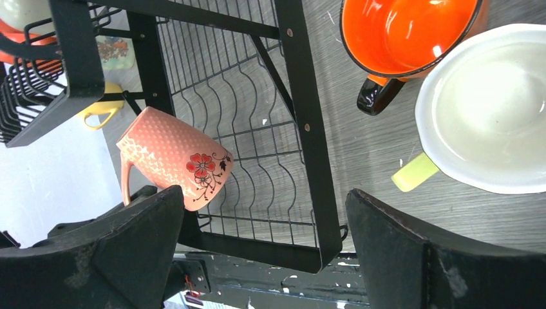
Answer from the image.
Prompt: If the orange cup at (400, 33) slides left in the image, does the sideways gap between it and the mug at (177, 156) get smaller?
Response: Yes

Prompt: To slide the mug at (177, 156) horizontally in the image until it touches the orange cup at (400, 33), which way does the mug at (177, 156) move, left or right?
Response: Right

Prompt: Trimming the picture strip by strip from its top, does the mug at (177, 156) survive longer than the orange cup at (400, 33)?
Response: Yes

